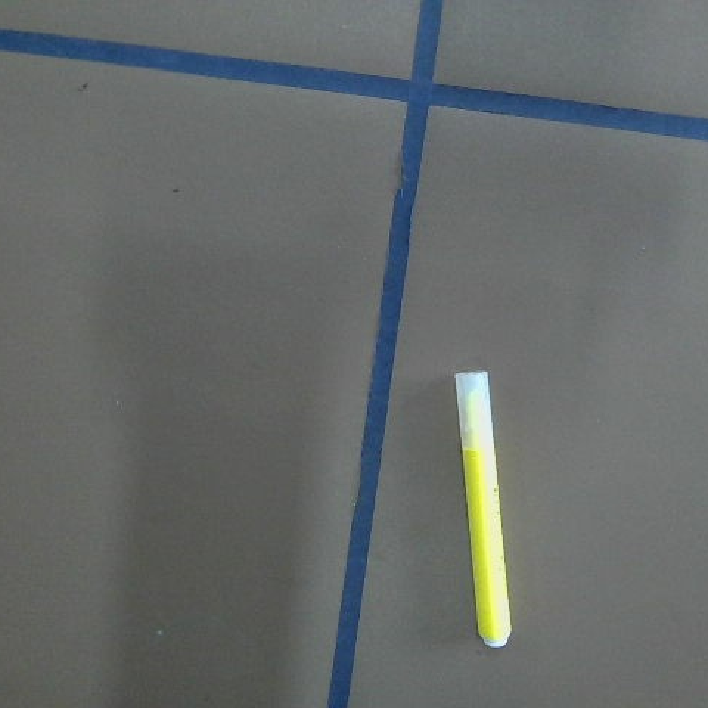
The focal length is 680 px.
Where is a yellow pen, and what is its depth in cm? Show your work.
Pixel: (483, 493)
Edge pixels: (471, 371), (496, 646)
Apparent span = √((496 − 471)² + (646 − 371)²) = 276 px
Actual span ≈ 13.4 cm
Distance from the camera = focal length × actual span ÷ apparent span = 680 × 13.4 ÷ 276 = 33.0 cm
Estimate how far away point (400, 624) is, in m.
0.338
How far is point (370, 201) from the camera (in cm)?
32.6
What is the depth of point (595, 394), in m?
0.330
